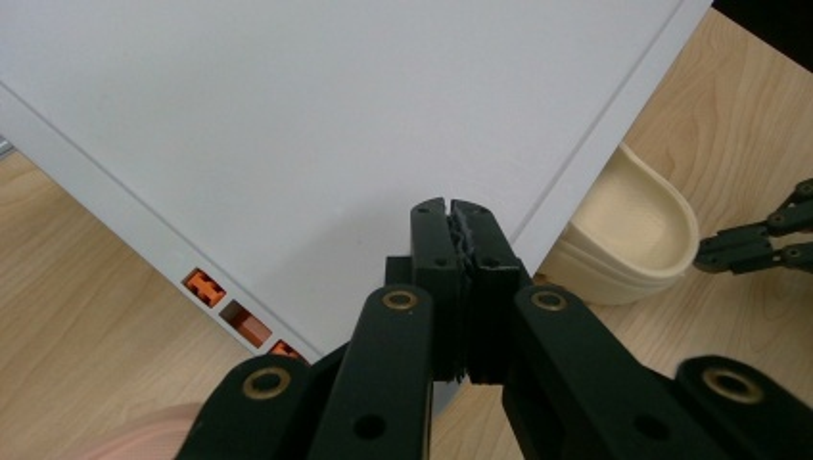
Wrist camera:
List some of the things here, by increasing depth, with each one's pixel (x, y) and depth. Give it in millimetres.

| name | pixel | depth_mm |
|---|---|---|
| orange plastic block | [198, 282] | 99 |
| white box | [269, 160] | 116 |

